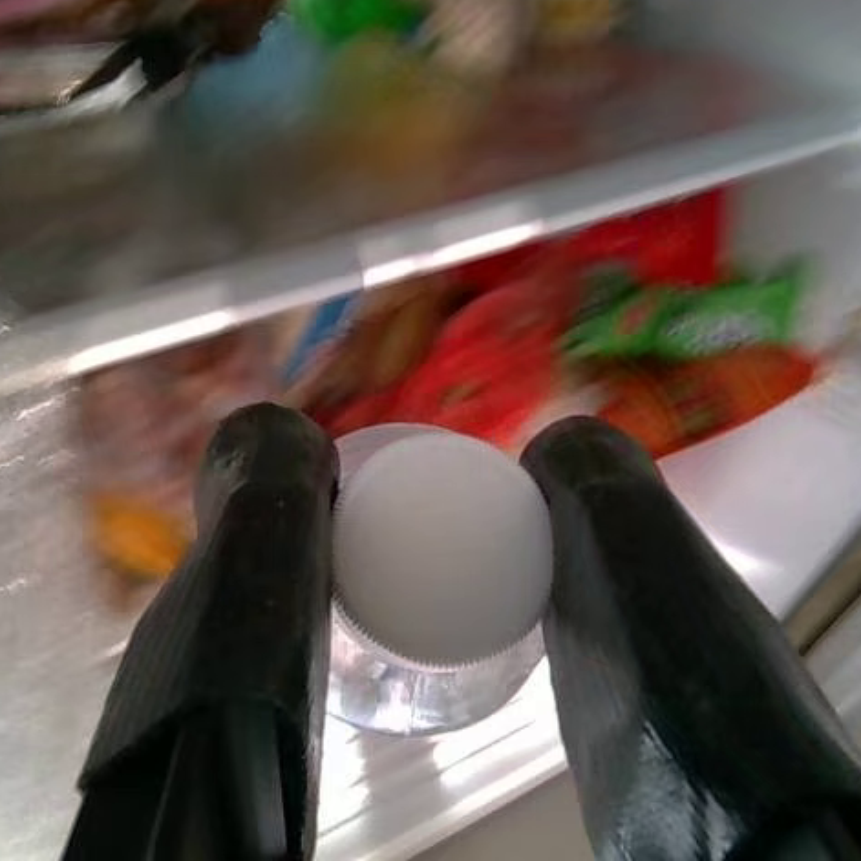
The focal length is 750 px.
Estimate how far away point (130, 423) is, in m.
0.392
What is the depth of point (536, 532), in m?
0.088
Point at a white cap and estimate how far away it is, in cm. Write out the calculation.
Location: (441, 521)
Endpoints: (443, 432), (443, 666)
Size in the image = 666 − 432 = 234 px
Physical size ≈ 2.8 cm
Distance from the camera = focal length × physical size ÷ size in the image = 750 × 2.8 ÷ 234 = 9.0 cm
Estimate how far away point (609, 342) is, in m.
0.494
